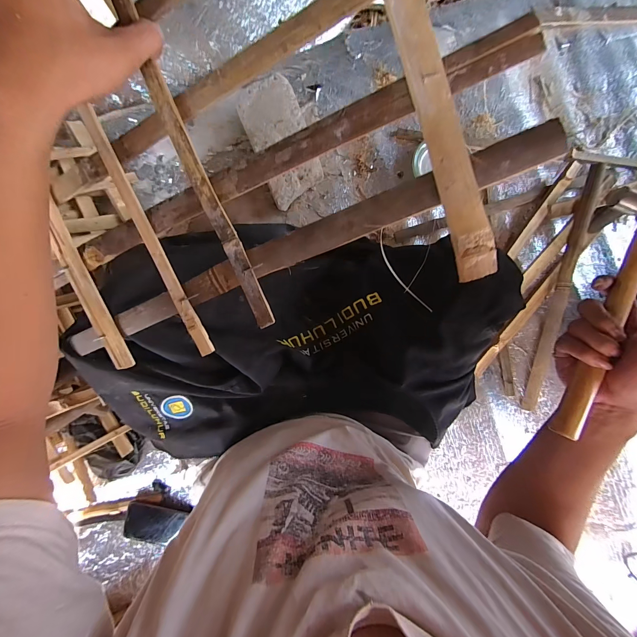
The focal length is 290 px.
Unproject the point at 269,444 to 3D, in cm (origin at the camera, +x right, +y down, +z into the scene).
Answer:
(-6.4, 16.5, 38.7)

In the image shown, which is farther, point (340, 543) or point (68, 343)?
point (68, 343)

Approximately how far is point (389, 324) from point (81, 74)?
1.401 feet

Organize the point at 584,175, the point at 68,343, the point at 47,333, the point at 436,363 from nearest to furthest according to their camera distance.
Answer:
the point at 47,333
the point at 68,343
the point at 436,363
the point at 584,175

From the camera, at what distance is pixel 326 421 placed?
1.459ft

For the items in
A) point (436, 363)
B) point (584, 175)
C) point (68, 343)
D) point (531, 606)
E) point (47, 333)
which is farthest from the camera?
point (584, 175)

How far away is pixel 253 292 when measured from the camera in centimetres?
26.9

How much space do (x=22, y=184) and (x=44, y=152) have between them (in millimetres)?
26

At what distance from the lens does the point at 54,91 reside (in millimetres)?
191

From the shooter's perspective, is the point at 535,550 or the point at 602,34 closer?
the point at 535,550

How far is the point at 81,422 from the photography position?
57.7 centimetres

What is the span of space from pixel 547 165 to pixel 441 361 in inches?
22.10

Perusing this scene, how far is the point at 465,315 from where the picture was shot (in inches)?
17.56

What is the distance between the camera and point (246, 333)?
41.9 centimetres

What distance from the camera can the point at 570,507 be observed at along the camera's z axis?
1.075 ft

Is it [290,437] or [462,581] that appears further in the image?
[290,437]

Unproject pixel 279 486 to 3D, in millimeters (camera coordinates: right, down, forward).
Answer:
(-40, 175, 307)

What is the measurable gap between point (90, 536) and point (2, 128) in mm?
760

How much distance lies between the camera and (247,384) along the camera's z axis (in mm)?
422

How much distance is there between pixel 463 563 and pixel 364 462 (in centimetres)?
17.0

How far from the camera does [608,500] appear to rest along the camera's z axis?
59.6cm

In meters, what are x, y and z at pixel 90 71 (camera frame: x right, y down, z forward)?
(-0.158, -0.171, 0.202)

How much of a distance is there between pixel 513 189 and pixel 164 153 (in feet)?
2.477
